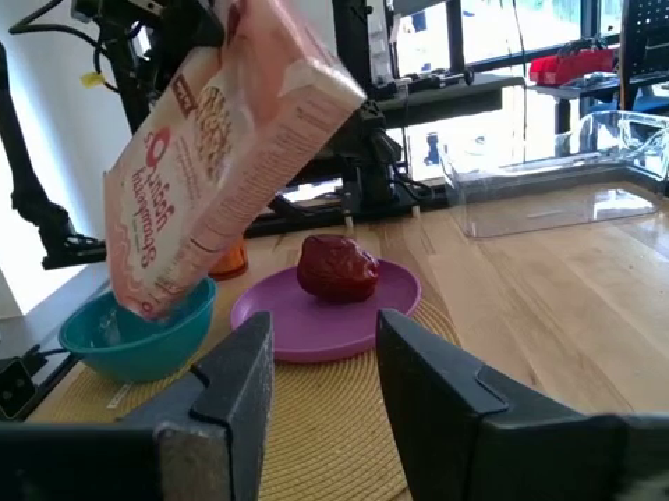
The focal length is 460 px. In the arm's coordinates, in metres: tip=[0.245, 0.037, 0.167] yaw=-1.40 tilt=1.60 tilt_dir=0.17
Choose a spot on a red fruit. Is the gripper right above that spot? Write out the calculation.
Red fruit: pixel (337, 267)
Spot straight below the gripper: below the picture
Offset right in the picture: about 0.020 m
Offset up in the picture: about 0.333 m
Picture right, in the arm's axes = (cos(yaw), sin(yaw)) = (cos(-1.40), sin(-1.40)) = (0.170, -0.985)
Picture up, in the arm's axes = (-sin(yaw), cos(yaw)) = (0.985, 0.170)
Move = offset right * picture right + offset up * picture up = 0.020 * (0.170, -0.985) + 0.333 * (0.985, 0.170) = (0.331, 0.037) m
New position = tip + move = (0.245, 0.037) + (0.331, 0.037) = (0.576, 0.074) m
Distance to move = sqrt(0.331^2 + 0.037^2) = 0.333 m
Lined up (within 0.02 m)? 0.333 >= 0.02, so no
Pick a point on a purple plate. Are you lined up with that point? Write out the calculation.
Purple plate: pixel (319, 319)
Spot straight below the gripper: below the picture
Offset right in the picture: about -0.008 m
Offset up in the picture: about 0.325 m
Picture right, in the arm's axes = (cos(yaw), sin(yaw)) = (cos(-1.40), sin(-1.40)) = (0.170, -0.985)
Picture up, in the arm's axes = (-sin(yaw), cos(yaw)) = (0.985, 0.170)
Move = offset right * picture right + offset up * picture up = -0.008 * (0.170, -0.985) + 0.325 * (0.985, 0.170) = (0.319, 0.063) m
New position = tip + move = (0.245, 0.037) + (0.319, 0.063) = (0.564, 0.100) m
Distance to move = sqrt(0.319^2 + 0.063^2) = 0.325 m
Lined up (within 0.02 m)? 0.325 >= 0.02, so no
